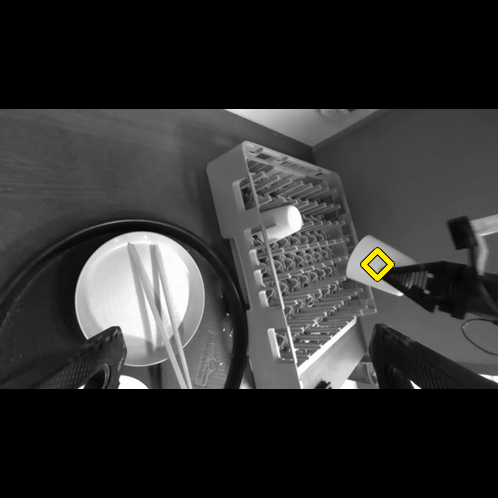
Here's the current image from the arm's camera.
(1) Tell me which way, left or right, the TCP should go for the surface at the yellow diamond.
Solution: right
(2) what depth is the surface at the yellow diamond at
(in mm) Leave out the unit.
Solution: 385
